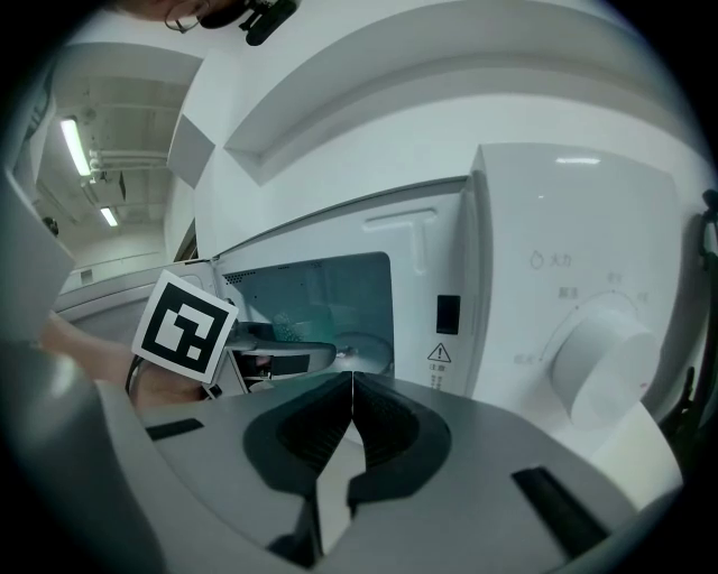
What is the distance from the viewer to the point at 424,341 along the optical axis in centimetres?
8.9

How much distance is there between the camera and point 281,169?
493 mm

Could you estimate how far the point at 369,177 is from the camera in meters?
0.359

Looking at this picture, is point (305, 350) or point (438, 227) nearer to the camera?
point (438, 227)

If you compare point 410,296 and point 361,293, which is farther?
point 361,293

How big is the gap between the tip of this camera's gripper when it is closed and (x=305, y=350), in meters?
0.068

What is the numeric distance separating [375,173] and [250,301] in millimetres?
384

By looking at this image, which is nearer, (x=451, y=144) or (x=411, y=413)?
(x=411, y=413)

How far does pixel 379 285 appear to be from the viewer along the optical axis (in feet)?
1.216

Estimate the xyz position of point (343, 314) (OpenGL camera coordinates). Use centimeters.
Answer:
(-4.1, -7.3, -43.6)

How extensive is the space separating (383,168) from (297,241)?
13.21 inches

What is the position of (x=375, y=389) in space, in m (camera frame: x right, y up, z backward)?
(0.009, -0.056, -0.083)

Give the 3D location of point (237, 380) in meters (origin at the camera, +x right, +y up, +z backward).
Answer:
(-0.107, -0.083, -0.118)

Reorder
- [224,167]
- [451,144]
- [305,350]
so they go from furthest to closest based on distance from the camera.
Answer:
1. [224,167]
2. [451,144]
3. [305,350]

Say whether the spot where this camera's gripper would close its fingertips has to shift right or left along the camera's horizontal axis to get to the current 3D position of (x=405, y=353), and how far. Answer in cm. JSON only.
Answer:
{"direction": "right", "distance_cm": 3.5}

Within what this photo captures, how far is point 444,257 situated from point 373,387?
0.255 ft

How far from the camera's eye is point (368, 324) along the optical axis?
1.319 ft

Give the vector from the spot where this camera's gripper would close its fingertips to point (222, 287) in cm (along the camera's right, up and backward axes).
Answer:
(-22.2, 5.1, -13.3)

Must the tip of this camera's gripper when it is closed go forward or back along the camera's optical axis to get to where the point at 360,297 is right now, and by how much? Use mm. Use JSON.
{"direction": "forward", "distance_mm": 296}

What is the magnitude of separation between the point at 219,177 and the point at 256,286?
50.3cm

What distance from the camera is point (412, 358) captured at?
96 millimetres

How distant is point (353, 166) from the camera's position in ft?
1.213

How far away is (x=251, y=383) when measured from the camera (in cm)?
12.8

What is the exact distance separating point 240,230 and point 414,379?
685 mm

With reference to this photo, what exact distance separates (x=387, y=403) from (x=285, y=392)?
0.052 metres

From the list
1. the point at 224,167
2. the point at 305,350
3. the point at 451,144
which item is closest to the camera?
the point at 305,350

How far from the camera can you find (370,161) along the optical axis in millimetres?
347
